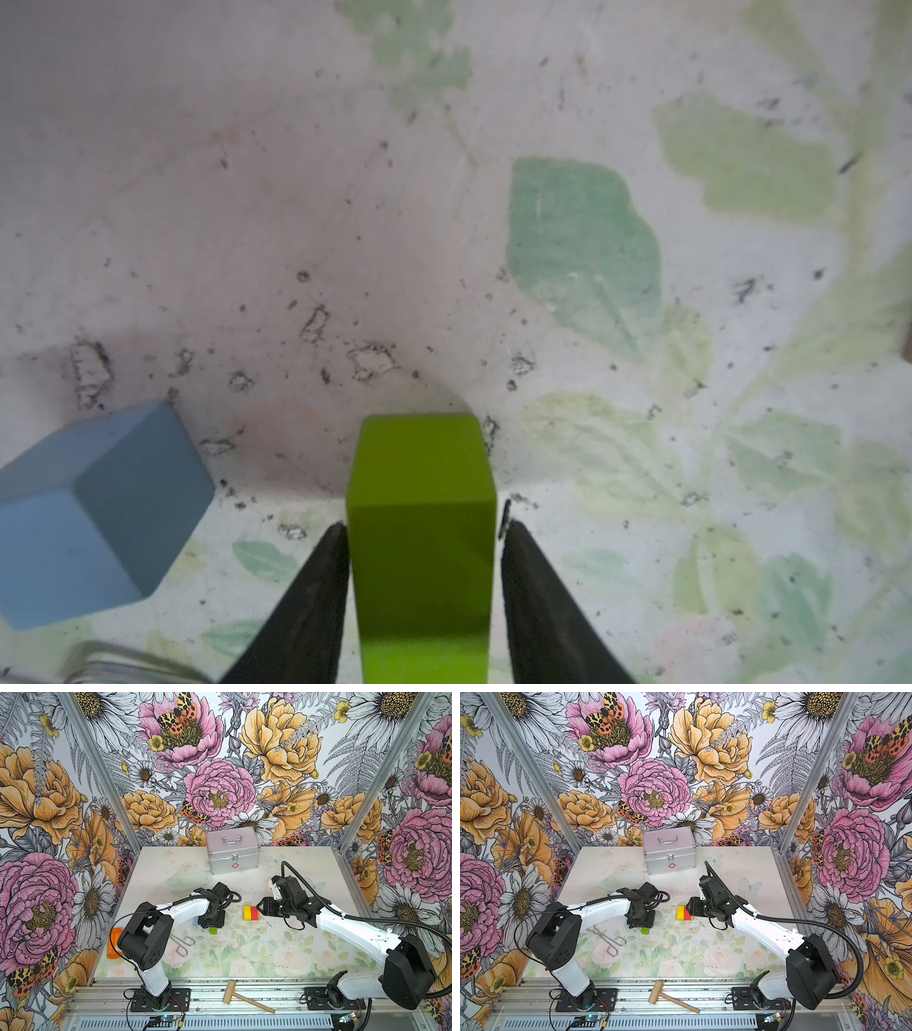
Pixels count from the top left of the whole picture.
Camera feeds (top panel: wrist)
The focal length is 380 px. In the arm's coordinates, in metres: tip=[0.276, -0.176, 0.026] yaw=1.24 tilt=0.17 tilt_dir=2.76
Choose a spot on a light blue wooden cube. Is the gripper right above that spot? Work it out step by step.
Light blue wooden cube: at (71, 514)
Where the gripper would land: (424, 552)
Offset right in the image ≈ -0.067 m
Offset up in the image ≈ 0.023 m
Image right, in the arm's axes = (cos(yaw), sin(yaw)) = (cos(1.24), sin(1.24)) = (0.325, 0.946)
Image up, in the arm's axes = (-sin(yaw), cos(yaw)) = (-0.946, 0.325)
Move = offset right * image right + offset up * image up = -0.067 * (0.325, 0.946) + 0.023 * (-0.946, 0.325) = (-0.044, -0.056) m
Target = tip + move = (0.276, -0.176) + (-0.044, -0.056) = (0.232, -0.232) m
Length of the move = sqrt((-0.044)^2 + (-0.056)^2) = 0.071 m
Lined up (within 0.02 m)? 0.071 >= 0.02, so no
